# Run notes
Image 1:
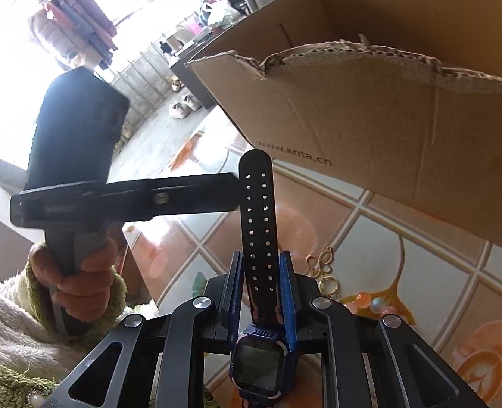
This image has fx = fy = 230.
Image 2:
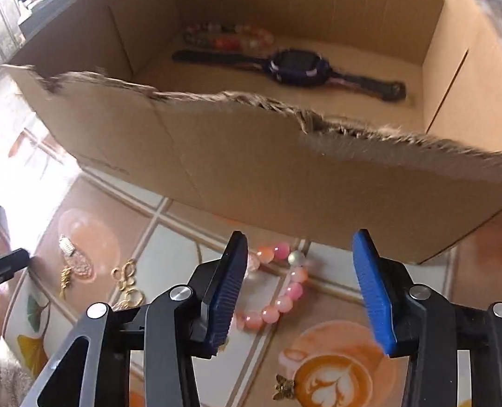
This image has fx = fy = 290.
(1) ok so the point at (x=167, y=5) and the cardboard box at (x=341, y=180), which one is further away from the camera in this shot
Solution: The point at (x=167, y=5).
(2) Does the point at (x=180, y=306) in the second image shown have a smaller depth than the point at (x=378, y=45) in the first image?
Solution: Yes.
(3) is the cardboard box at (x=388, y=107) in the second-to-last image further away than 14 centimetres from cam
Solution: No.
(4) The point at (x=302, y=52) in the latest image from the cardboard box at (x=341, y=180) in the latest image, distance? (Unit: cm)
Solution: Around 18 centimetres.
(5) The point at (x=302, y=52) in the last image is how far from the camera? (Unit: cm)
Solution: Around 23 centimetres.
